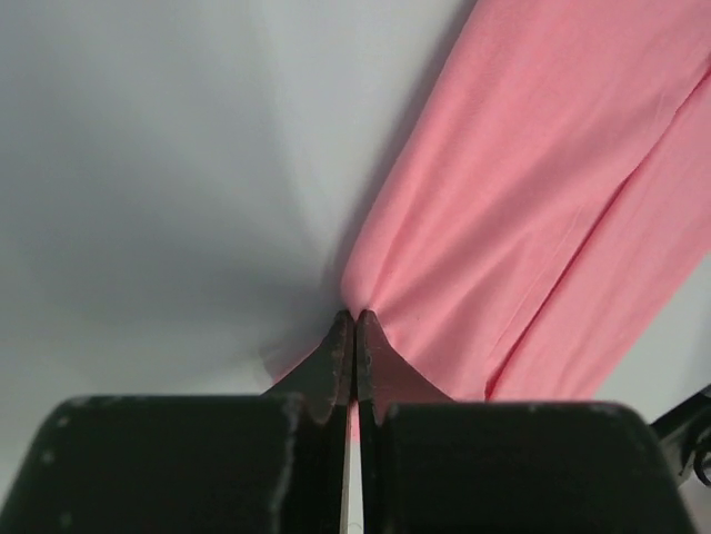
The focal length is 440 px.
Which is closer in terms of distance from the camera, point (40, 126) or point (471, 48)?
point (40, 126)

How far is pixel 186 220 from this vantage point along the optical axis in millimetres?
113

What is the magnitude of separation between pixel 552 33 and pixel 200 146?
0.12 metres

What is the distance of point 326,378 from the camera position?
0.09 metres

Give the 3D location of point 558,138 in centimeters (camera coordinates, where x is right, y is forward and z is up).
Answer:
(7.5, 16.2, 5.0)

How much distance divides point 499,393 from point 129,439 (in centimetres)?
20.7

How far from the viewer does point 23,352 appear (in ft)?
0.35

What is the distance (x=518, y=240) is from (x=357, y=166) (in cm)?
7.8

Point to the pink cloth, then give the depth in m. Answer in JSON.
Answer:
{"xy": [533, 200], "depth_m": 0.167}

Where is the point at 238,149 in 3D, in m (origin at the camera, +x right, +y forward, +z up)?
(-0.031, 0.111, 0.031)

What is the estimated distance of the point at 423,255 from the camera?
0.501 feet

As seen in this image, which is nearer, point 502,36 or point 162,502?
point 162,502

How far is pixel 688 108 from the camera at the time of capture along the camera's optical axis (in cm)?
19.0

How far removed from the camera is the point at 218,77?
4.04 inches

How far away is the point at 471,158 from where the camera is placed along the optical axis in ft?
0.47

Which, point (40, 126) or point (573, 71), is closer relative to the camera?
point (40, 126)

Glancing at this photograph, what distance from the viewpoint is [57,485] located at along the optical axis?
3.1cm

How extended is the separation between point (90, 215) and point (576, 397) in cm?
26.4
